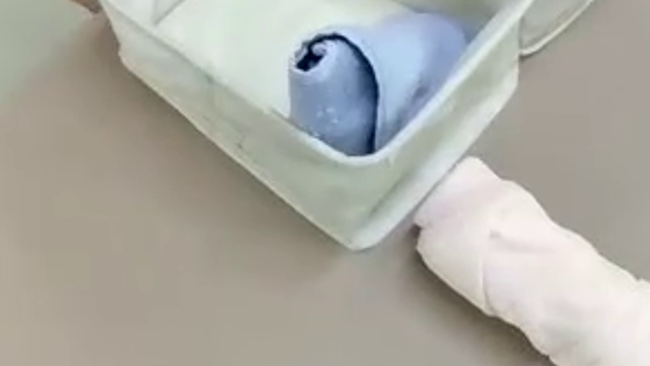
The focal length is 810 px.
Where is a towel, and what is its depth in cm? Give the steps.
Location: (631, 344)
Edge pixels: (526, 336), (588, 246)
Size in pixels = √((588 - 526)² + (336 - 246)²) = 109 px
Real size ≈ 7.5 cm
Distance = focal length × real size / size in pixels = 810 × 7.5 / 109 = 55.7 cm
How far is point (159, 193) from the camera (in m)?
0.629
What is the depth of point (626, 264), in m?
0.613
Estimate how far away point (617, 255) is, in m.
0.615
